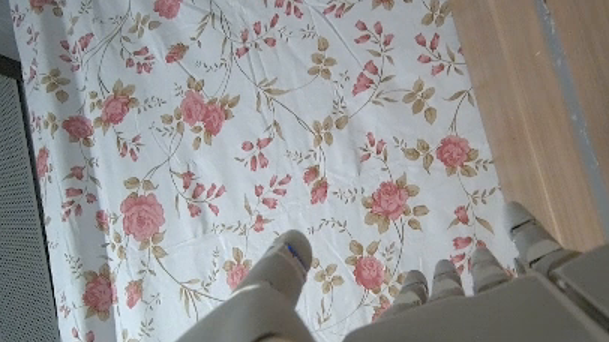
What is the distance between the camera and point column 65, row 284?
about 68.7cm
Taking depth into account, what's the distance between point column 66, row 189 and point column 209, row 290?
about 35.0cm
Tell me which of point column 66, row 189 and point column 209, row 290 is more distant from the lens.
point column 66, row 189
